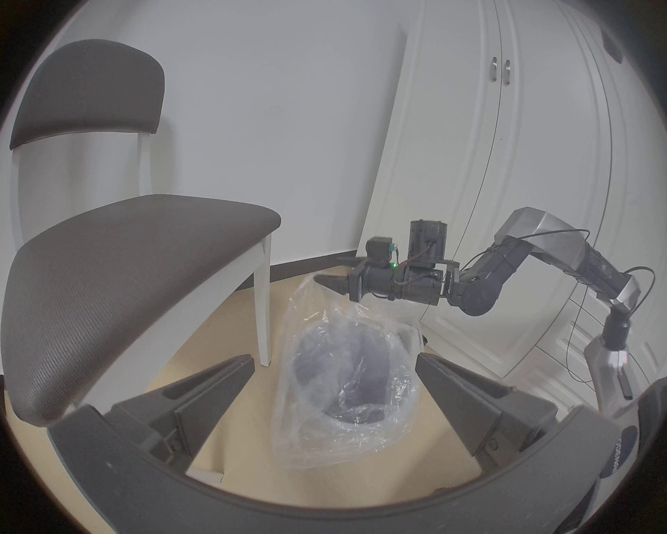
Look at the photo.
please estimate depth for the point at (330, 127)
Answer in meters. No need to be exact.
0.66 meters
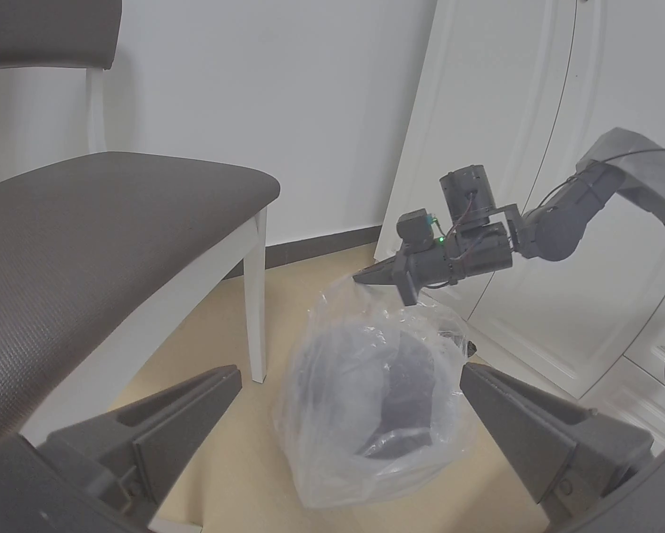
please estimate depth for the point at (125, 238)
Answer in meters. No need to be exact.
0.12 meters
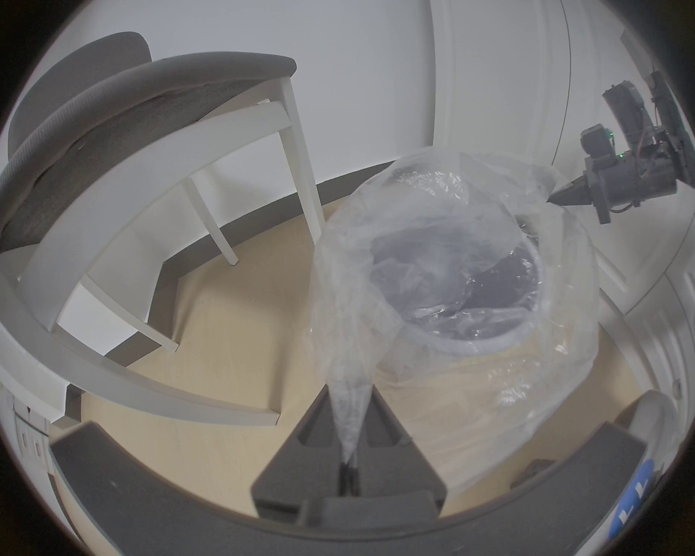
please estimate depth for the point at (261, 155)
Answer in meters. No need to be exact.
0.50 meters
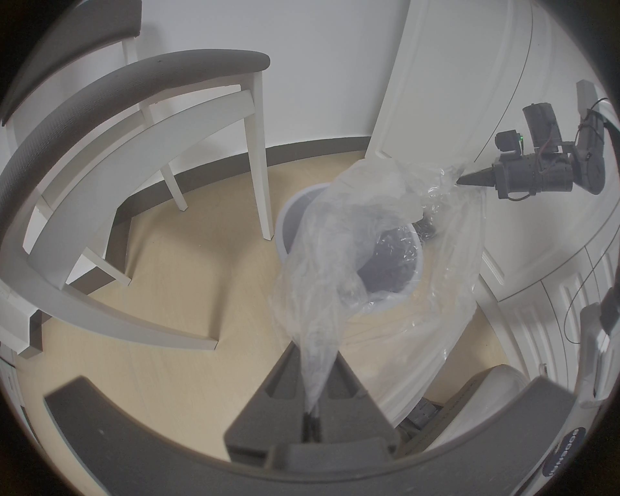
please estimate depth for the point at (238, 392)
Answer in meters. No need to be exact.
0.28 meters
